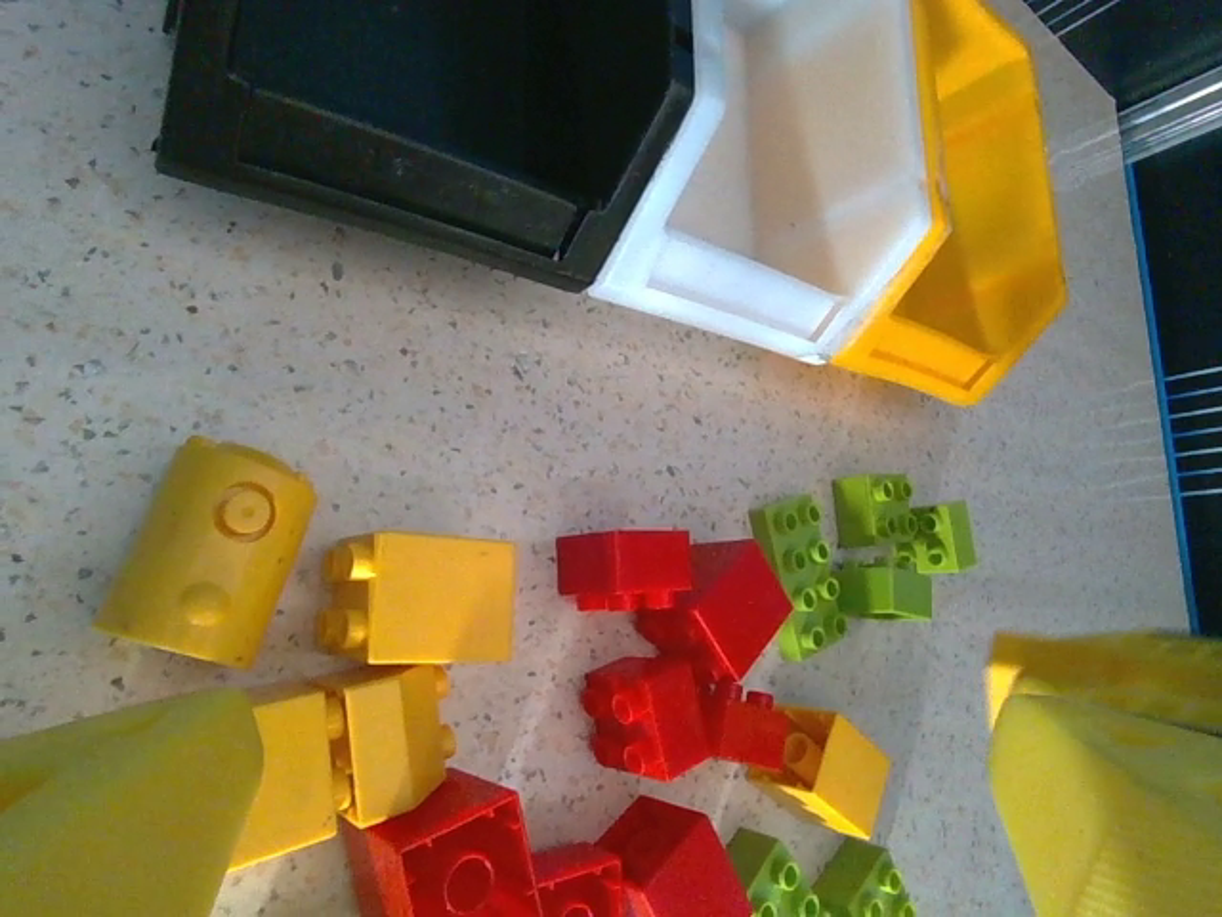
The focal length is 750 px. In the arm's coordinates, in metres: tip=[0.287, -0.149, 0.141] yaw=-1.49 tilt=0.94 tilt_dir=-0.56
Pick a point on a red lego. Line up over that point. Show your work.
Red lego: at (447, 858)
Going straight down, the gripper lands at: (340, 683)
Error right in the picture ≈ 0.024 m
Error up in the picture ≈ -0.039 m
Picture right, in the arm's axes = (cos(yaw), sin(yaw)) = (cos(-1.49), sin(-1.49)) = (0.081, -0.997)
Picture up, in the arm's axes = (-sin(yaw), cos(yaw)) = (0.997, 0.081)
Move = error right * picture right + error up * picture up = 0.024 * (0.081, -0.997) + (-0.039) * (0.997, 0.081) = (-0.037, -0.027) m
Goal = tip + move = (0.287, -0.149) + (-0.037, -0.027) = (0.250, -0.176) m
Distance to move = sqrt((-0.037)^2 + (-0.027)^2) = 0.046 m
Already lined up (within 0.02 m)? 0.046 >= 0.02, so no
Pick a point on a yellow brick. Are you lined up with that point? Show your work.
Yellow brick: at (413, 597)
Going straight down, the gripper lands at: (340, 683)
Error right in the picture ≈ 0.015 m
Error up in the picture ≈ 0.020 m
Picture right, in the arm's axes = (cos(yaw), sin(yaw)) = (cos(-1.49), sin(-1.49)) = (0.081, -0.997)
Picture up, in the arm's axes = (-sin(yaw), cos(yaw)) = (0.997, 0.081)
Move = error right * picture right + error up * picture up = 0.015 * (0.081, -0.997) + 0.020 * (0.997, 0.081) = (0.021, -0.013) m
Goal = tip + move = (0.287, -0.149) + (0.021, -0.013) = (0.308, -0.162) m
Distance to move = sqrt(0.021^2 + (-0.013)^2) = 0.025 m
Lined up (within 0.02 m)? 0.025 >= 0.02, so no
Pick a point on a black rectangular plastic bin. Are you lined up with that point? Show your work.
Black rectangular plastic bin: at (493, 132)
Going straight down, the gripper lands at: (340, 683)
Error right in the picture ≈ 0.043 m
Error up in the picture ≈ 0.177 m
Picture right, in the arm's axes = (cos(yaw), sin(yaw)) = (cos(-1.49), sin(-1.49)) = (0.081, -0.997)
Picture up, in the arm's axes = (-sin(yaw), cos(yaw)) = (0.997, 0.081)
Move = error right * picture right + error up * picture up = 0.043 * (0.081, -0.997) + 0.177 * (0.997, 0.081) = (0.180, -0.029) m
Goal = tip + move = (0.287, -0.149) + (0.180, -0.029) = (0.467, -0.178) m
Distance to move = sqrt(0.180^2 + (-0.029)^2) = 0.182 m
Lined up (within 0.02 m)? 0.182 >= 0.02, so no
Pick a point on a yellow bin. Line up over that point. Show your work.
Yellow bin: at (990, 291)
Going straight down, the gripper lands at: (340, 683)
Error right in the picture ≈ 0.298 m
Error up in the picture ≈ 0.179 m
Picture right, in the arm's axes = (cos(yaw), sin(yaw)) = (cos(-1.49), sin(-1.49)) = (0.081, -0.997)
Picture up, in the arm's axes = (-sin(yaw), cos(yaw)) = (0.997, 0.081)
Move = error right * picture right + error up * picture up = 0.298 * (0.081, -0.997) + 0.179 * (0.997, 0.081) = (0.203, -0.283) m
Goal = tip + move = (0.287, -0.149) + (0.203, -0.283) = (0.490, -0.432) m
Distance to move = sqrt(0.203^2 + (-0.283)^2) = 0.348 m
Already lined up (within 0.02 m)? 0.348 >= 0.02, so no
